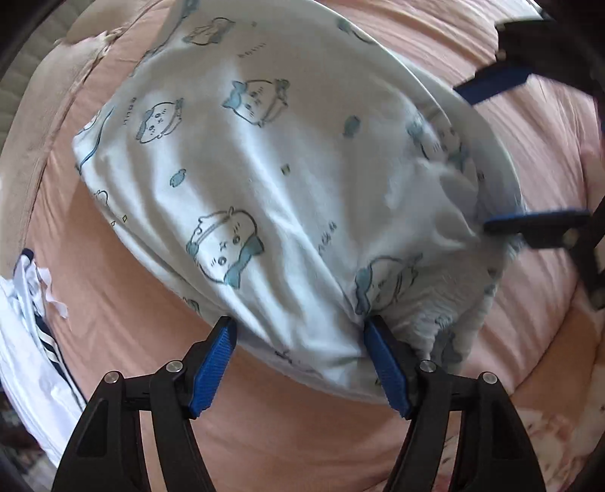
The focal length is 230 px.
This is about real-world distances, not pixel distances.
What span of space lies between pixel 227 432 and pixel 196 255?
0.140 metres

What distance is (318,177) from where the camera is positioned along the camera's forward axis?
0.106m

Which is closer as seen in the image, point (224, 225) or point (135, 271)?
point (224, 225)

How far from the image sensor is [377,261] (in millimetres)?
106

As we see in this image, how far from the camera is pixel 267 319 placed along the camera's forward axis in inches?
4.15

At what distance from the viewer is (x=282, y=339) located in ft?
0.346

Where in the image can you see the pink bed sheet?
[125, 314]

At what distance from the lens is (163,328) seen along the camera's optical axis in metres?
0.144

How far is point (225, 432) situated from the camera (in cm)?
13.7

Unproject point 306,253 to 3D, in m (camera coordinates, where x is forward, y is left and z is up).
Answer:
(0.105, -0.003, 0.002)

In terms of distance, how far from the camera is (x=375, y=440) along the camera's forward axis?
12.1 centimetres

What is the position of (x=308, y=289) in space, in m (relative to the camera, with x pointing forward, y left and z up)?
(0.106, -0.004, -0.015)

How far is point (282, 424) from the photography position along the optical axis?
0.437 ft

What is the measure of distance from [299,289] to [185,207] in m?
0.073

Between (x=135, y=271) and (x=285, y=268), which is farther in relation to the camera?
(x=135, y=271)

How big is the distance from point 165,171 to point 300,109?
8.5 centimetres

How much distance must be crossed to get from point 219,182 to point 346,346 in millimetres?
103

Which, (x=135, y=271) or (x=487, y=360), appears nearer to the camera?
(x=487, y=360)
